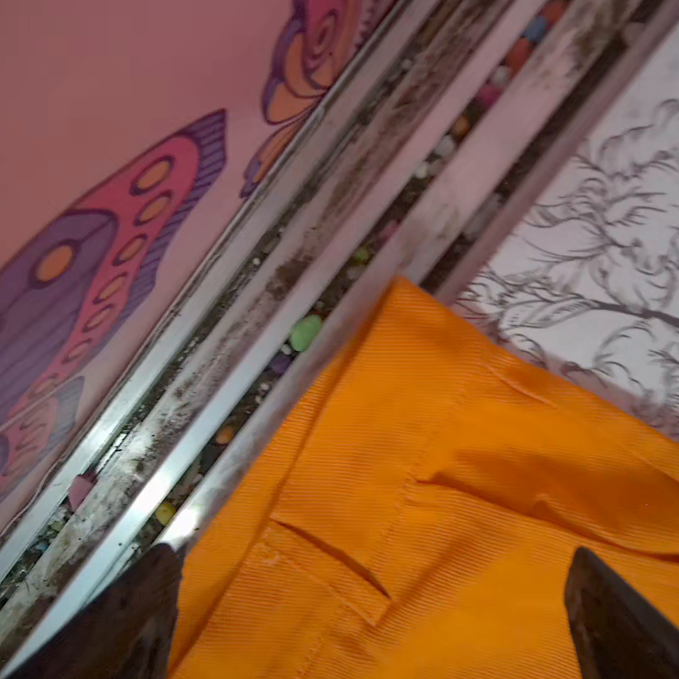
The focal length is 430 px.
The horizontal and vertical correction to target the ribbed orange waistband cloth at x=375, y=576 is 0.0cm right and 7.0cm down.
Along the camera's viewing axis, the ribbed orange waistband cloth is 16.9cm out.
